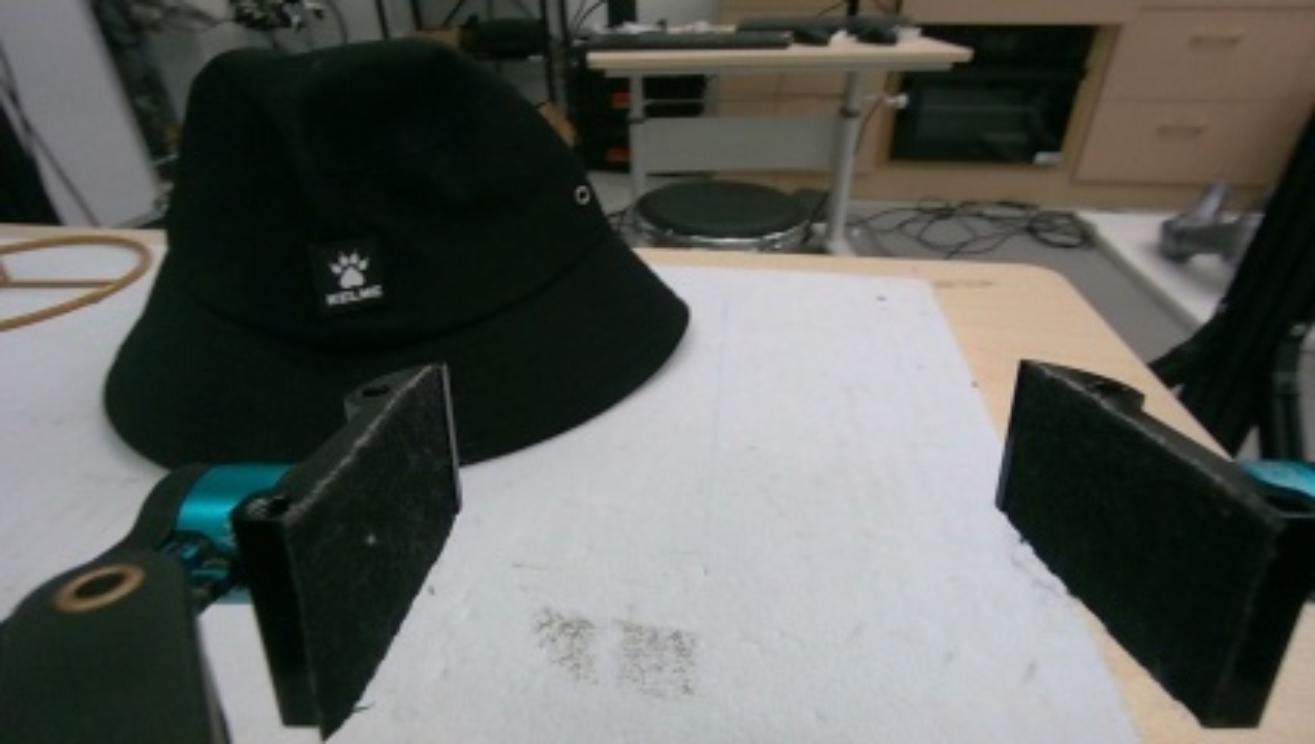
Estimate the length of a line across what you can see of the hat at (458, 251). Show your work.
Actual size ≈ 22.1 cm
Edges: (164, 255), (629, 250)
Apparent size = sqrt((629 - 164)^2 + (255 - 250)^2) = 465 px
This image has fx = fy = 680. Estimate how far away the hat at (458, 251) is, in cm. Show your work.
Depth = focal length * actual size / apparent size = 680 * 22.1 / 465 = 32.3 cm
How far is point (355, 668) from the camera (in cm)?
7.3
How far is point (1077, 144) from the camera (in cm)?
244.1
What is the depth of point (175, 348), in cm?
29.9
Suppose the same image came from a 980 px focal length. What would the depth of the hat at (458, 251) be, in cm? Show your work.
Depth = focal length * actual size / apparent size = 980 * 22.1 / 465 = 46.6 cm
